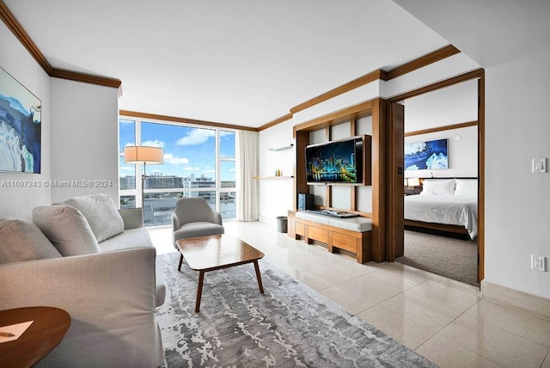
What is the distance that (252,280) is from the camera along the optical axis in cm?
271

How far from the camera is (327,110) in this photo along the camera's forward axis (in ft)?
13.0

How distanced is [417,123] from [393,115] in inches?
127

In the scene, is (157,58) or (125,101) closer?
(157,58)

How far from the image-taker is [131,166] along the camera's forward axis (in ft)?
17.2

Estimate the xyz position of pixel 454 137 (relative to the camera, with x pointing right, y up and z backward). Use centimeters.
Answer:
(435, 114, -620)

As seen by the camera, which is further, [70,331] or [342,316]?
[342,316]

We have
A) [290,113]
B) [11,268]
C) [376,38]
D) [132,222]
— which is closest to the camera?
[11,268]

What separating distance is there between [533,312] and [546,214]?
2.60 ft

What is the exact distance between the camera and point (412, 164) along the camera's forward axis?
6969mm

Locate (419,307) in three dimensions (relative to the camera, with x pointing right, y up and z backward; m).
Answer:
(1.24, -1.05, -2.18)

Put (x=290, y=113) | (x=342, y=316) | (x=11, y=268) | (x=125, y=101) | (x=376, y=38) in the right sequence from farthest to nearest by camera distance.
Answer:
(x=290, y=113) > (x=125, y=101) > (x=376, y=38) > (x=342, y=316) > (x=11, y=268)

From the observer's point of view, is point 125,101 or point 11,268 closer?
point 11,268

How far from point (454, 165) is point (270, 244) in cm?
506

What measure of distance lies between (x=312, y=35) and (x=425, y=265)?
2.95 metres

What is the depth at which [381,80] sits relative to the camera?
10.5 ft

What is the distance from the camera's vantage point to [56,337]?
0.86m

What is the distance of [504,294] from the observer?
2.21 metres

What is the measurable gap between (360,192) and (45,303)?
3.60m

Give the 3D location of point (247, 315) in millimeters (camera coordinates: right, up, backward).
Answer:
(-216, -1054, -2039)

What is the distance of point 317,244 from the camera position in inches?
164

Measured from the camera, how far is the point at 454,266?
3.11 meters

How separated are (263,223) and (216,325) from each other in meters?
4.46
